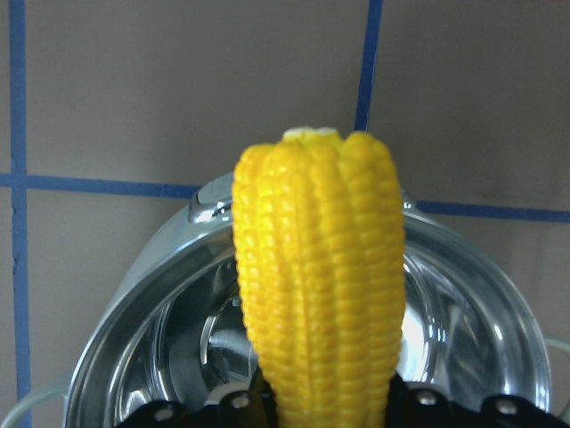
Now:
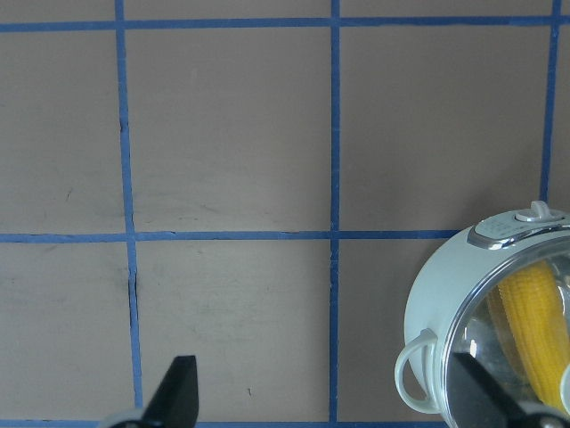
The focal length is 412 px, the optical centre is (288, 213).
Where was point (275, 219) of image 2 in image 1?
out of view
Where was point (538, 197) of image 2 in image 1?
hidden
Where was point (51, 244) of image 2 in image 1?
out of view
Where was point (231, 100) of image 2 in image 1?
out of view
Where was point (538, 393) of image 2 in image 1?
out of view
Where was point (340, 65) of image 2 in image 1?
out of view
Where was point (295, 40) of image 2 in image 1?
out of view
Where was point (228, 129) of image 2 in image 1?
out of view
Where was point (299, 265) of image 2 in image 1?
out of view
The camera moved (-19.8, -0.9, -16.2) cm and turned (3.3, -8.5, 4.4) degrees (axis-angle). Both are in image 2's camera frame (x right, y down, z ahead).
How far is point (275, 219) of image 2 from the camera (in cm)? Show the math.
Same point in image 1: out of view, so can't triangulate
Depth ≈ 48.3 cm
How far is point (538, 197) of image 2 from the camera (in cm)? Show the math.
Same point in image 1: hidden, so can't triangulate
Depth ≈ 47.5 cm
